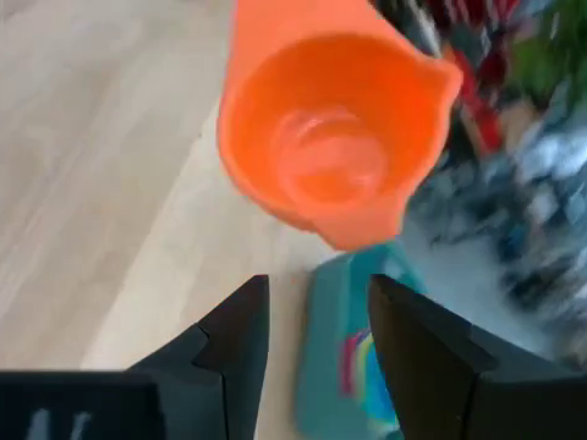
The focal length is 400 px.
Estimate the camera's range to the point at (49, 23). 25.2 centimetres or so.
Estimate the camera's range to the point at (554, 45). 42.5 centimetres or so.
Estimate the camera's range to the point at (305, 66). 11.8 centimetres or so.
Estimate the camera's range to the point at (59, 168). 22.8 centimetres or so.
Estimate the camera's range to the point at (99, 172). 24.9 centimetres or so.
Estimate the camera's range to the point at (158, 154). 29.5 centimetres or so.
